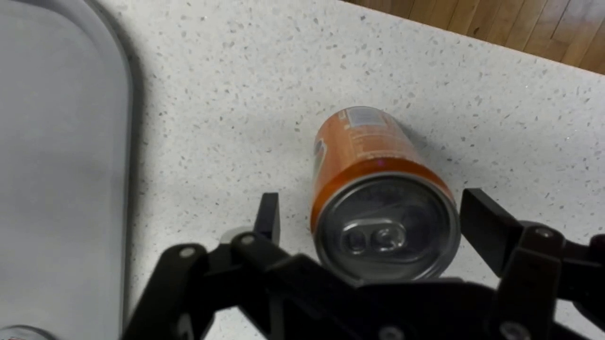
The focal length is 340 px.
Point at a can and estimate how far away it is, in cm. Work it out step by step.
Location: (385, 221)
Opposite edges: (312, 201), (446, 186)
Apparent span = sqrt((446 - 312)^2 + (201 - 186)^2) = 135 px
Real span: about 4.9 cm
Depth = focal length * real span / apparent span = 340 * 4.9 / 135 = 12.3 cm
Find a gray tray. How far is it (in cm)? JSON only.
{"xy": [66, 89], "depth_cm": 21.2}
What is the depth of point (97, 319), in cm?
28.2
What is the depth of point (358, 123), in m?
0.179
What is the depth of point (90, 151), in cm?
22.7
